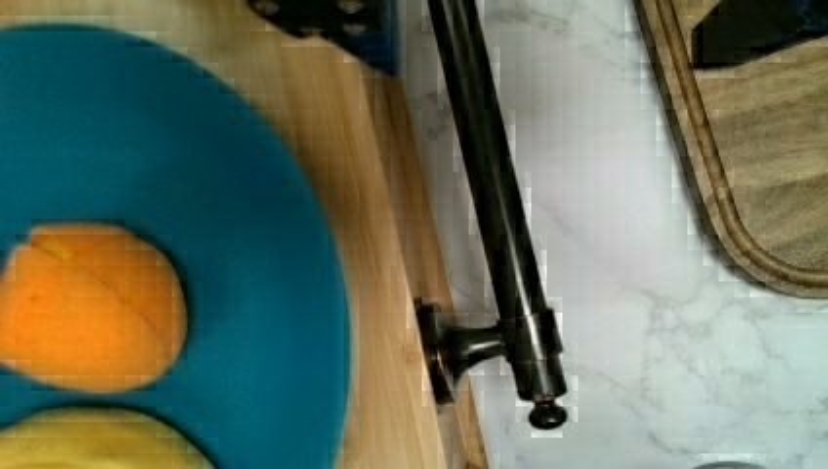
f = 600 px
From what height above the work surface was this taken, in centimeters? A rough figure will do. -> 35
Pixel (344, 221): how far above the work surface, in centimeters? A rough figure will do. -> 13
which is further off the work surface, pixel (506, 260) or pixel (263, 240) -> pixel (263, 240)
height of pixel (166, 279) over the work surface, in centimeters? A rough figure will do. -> 16
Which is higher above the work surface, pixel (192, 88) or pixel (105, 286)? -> pixel (105, 286)
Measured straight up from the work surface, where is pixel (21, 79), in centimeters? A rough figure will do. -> 15
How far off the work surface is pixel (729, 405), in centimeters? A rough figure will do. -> 0
